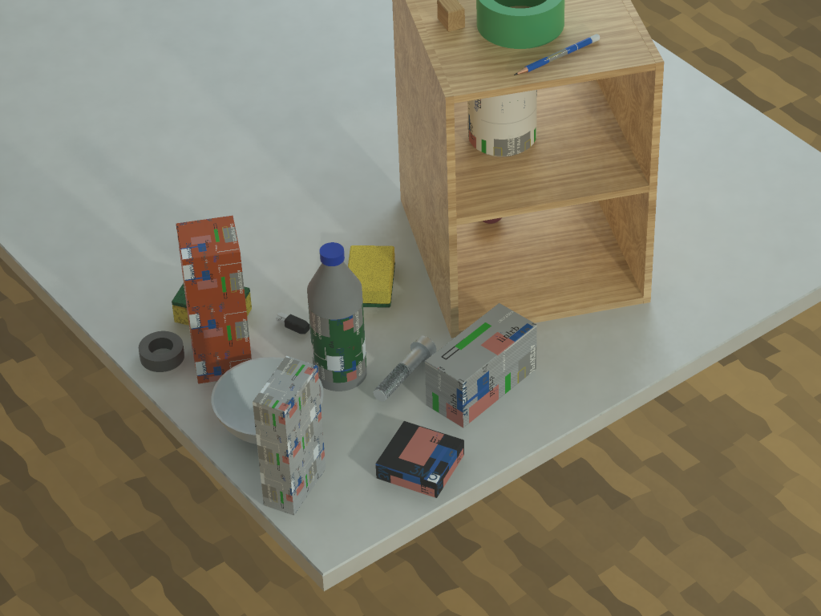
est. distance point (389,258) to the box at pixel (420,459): 0.37 m
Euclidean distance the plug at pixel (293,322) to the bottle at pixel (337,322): 0.17 m
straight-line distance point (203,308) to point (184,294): 0.16 m
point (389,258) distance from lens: 2.97 m
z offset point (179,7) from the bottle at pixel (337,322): 0.73 m
